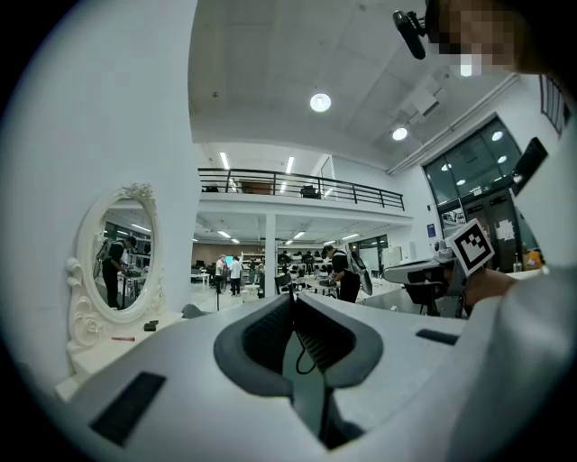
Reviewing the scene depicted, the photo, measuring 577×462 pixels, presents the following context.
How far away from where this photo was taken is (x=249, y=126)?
3.607 metres

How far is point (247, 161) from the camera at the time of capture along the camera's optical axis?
598.2 cm

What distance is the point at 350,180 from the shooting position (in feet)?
14.598

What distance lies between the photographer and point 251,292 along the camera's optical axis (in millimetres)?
4465

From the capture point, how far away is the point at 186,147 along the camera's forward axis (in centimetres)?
88.9

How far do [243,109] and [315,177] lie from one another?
3.147 m

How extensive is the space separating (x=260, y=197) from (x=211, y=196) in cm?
120.9

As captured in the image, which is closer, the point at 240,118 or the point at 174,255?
the point at 174,255

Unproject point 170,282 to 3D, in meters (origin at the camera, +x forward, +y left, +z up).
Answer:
(0.785, 0.905, -0.416)

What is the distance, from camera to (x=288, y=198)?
11.015 ft

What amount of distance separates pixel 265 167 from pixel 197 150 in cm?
318.7

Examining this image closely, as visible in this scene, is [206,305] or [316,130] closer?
[206,305]

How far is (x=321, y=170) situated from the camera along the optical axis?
17.809 feet

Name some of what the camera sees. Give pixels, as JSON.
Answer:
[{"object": "mirror", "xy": [113, 270]}]

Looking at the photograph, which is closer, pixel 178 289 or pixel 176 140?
pixel 176 140

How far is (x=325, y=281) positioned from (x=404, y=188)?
5.499 meters

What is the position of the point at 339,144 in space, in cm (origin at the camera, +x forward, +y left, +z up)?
(434.0, -176.3, 302.4)

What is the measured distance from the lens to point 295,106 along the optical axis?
3.437 m
